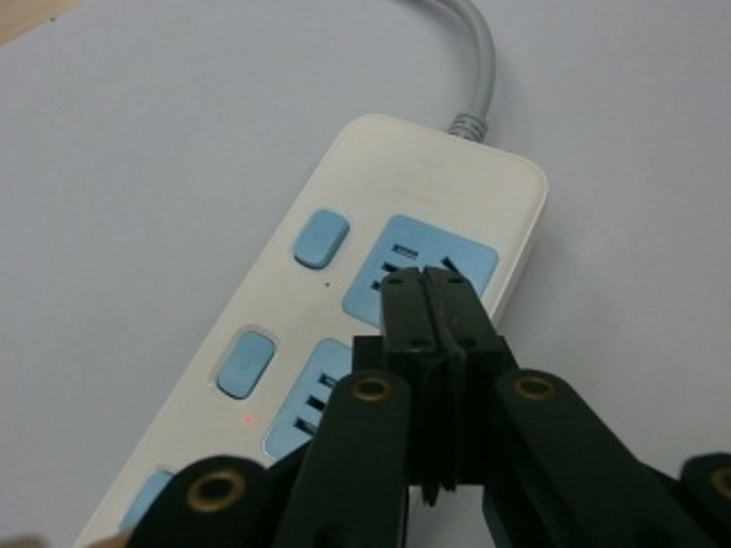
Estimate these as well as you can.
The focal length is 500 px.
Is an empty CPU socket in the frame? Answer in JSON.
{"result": false}
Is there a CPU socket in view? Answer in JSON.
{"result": false}
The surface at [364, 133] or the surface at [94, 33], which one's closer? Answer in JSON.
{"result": "surface at [364, 133]"}
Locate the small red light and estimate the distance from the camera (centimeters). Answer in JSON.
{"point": [252, 418], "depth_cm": 13.2}
